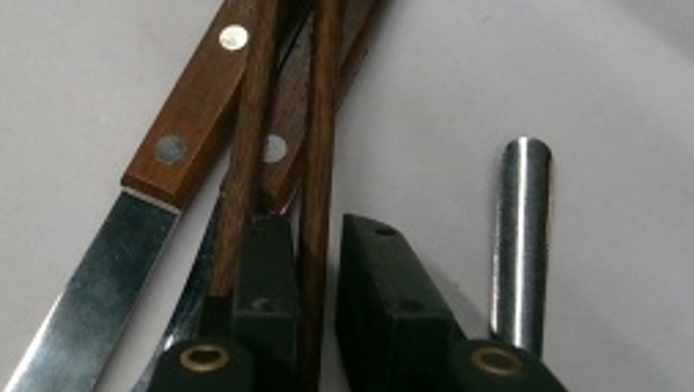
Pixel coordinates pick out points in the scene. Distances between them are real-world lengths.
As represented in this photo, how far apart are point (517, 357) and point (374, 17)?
8.0 centimetres

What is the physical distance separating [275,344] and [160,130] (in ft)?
0.199

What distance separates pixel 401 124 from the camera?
0.127 meters

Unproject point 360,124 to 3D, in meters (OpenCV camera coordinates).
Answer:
(0.002, -0.015, 0.126)

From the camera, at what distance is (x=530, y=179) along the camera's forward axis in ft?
0.399

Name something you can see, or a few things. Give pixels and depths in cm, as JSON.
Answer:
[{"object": "short steel rod", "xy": [519, 242], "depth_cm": 11.7}, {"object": "wood-handled steel knife", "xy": [141, 206], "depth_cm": 11.0}]

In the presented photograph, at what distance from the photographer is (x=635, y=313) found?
4.54 inches

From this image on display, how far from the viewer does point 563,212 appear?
4.80 inches

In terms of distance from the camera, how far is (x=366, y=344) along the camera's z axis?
79mm

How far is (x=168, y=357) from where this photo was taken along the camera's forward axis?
0.064 metres

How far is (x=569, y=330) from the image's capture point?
0.372ft

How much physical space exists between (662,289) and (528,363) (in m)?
0.060

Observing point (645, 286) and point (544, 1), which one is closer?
point (645, 286)

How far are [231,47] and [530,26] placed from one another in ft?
0.214

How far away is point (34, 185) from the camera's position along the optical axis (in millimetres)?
116

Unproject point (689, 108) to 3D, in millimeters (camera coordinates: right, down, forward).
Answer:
(68, -17, 132)

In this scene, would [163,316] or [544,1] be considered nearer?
[163,316]
